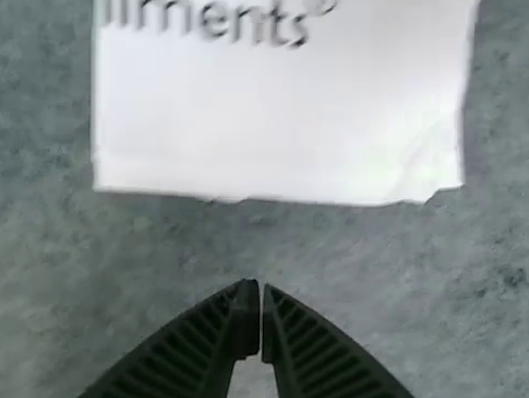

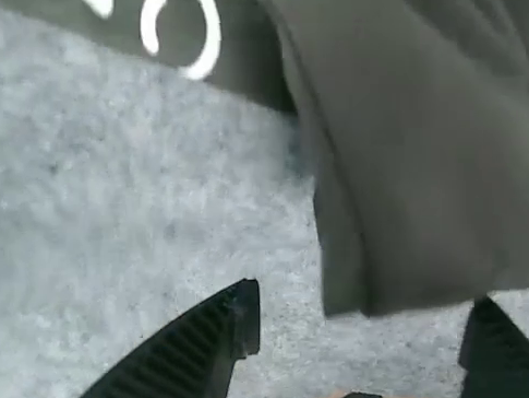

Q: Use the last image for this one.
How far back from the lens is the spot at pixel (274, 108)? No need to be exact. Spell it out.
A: Thirteen centimetres.
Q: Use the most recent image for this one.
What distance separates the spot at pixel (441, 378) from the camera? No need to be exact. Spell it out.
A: Twenty centimetres.
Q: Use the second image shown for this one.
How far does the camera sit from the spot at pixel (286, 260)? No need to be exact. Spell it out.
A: Sixteen centimetres.
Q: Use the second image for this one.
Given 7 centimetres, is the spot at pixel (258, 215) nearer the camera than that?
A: Nope.
